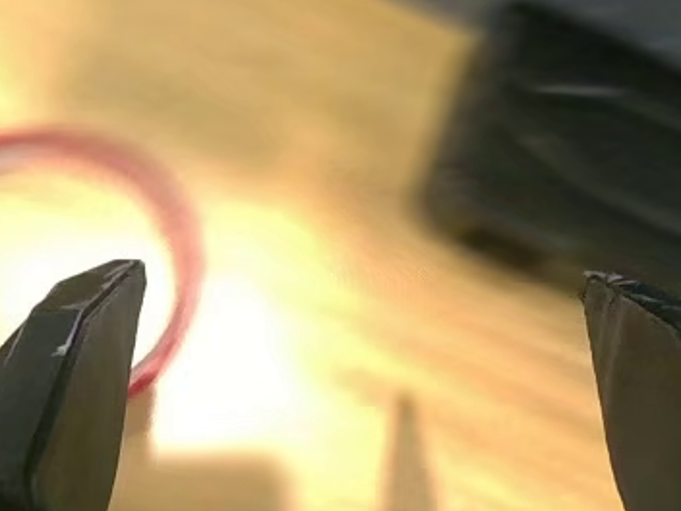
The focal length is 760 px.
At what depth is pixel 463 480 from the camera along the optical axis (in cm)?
23.9

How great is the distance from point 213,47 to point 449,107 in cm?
8.3

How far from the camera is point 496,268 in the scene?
261 mm

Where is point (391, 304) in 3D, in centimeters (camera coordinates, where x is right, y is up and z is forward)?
(1.6, -1.6, 24.9)

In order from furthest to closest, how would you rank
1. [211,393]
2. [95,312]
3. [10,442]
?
[211,393]
[95,312]
[10,442]

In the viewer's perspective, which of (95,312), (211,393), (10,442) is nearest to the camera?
(10,442)

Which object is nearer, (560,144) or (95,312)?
(95,312)

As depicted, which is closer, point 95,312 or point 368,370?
point 95,312

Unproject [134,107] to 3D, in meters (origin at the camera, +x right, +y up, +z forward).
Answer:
(-0.067, 0.048, 0.246)

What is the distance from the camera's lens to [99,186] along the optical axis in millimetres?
236

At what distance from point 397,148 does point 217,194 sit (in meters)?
0.064

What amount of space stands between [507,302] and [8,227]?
161mm

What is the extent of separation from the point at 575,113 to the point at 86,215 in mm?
156

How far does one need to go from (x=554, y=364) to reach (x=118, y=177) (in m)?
0.154

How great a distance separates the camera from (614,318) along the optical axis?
0.118 metres

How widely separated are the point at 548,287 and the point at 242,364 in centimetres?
10.7

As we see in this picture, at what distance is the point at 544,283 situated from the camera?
0.861 feet

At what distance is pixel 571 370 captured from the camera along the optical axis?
10.15 inches

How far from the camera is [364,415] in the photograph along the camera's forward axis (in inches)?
9.35

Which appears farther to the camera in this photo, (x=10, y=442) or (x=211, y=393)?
(x=211, y=393)

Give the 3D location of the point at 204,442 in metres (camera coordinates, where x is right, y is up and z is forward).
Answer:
(-0.040, -0.055, 0.224)

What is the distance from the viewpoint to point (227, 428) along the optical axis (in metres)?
0.226

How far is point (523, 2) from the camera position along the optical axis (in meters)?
0.251
